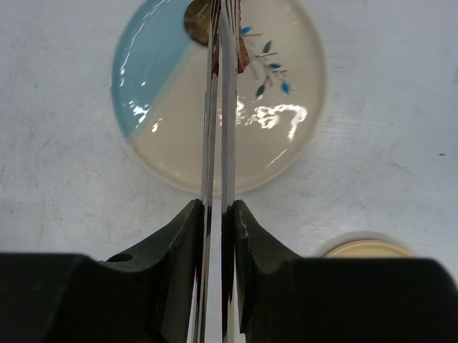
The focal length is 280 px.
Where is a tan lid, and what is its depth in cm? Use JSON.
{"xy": [365, 248], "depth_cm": 25.9}
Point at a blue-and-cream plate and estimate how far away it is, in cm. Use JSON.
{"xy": [159, 66], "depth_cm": 27.5}
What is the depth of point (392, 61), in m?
0.25
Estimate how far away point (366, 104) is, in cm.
25.6
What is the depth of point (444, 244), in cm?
25.8
